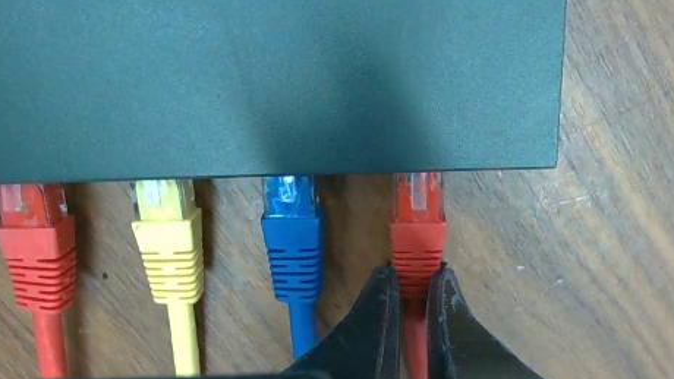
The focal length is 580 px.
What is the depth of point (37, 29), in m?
0.107
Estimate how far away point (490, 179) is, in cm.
14.7
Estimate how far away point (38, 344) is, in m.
0.141
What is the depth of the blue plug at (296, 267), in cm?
13.1
